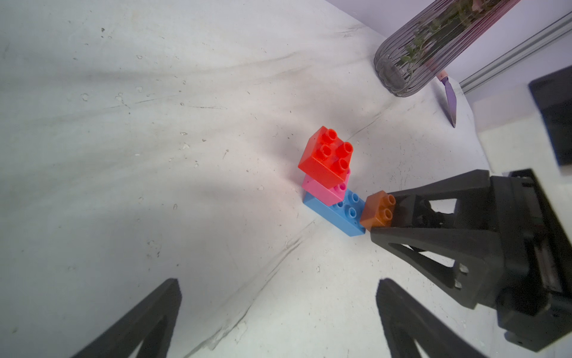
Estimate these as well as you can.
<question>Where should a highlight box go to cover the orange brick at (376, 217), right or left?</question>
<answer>right</answer>
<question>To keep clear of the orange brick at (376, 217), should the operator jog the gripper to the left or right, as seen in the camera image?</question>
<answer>left</answer>
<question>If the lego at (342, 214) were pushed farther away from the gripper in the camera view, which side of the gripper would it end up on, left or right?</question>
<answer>right</answer>
